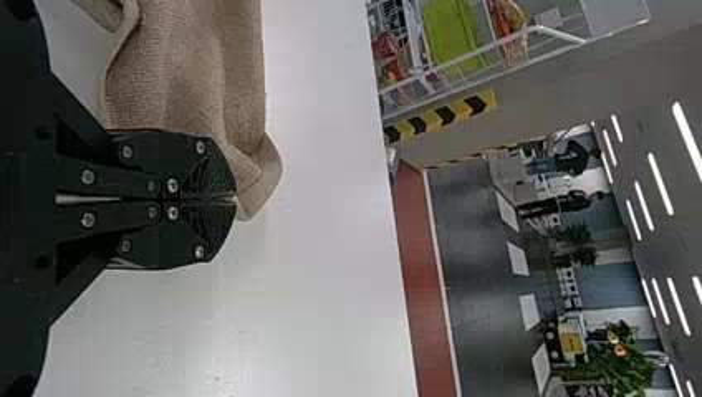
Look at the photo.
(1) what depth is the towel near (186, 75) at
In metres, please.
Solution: ~0.24 metres
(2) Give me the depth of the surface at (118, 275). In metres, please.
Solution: ~0.19 metres
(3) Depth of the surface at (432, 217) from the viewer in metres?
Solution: ~3.18 metres
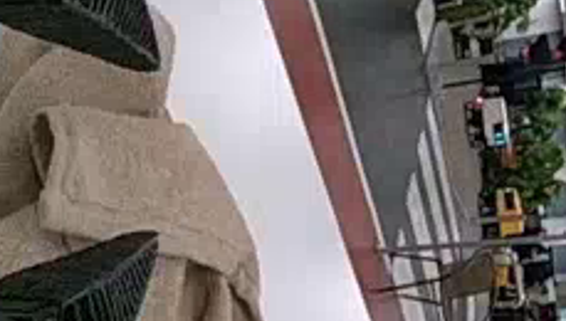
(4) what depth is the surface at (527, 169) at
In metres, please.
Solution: ~10.06 metres
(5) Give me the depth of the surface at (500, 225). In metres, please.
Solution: ~8.79 metres
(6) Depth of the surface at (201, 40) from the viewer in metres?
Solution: ~0.45 metres
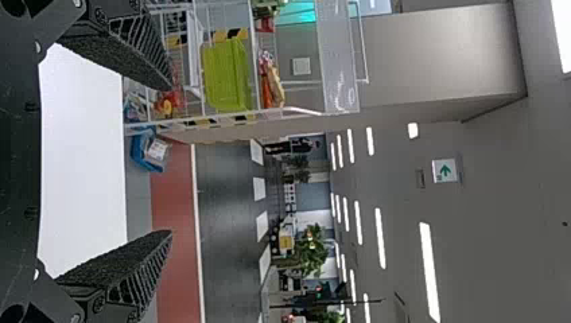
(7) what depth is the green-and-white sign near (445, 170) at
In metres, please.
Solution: ~2.90 metres
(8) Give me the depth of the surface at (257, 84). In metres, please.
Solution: ~1.43 metres
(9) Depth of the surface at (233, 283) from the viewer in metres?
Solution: ~4.27 metres
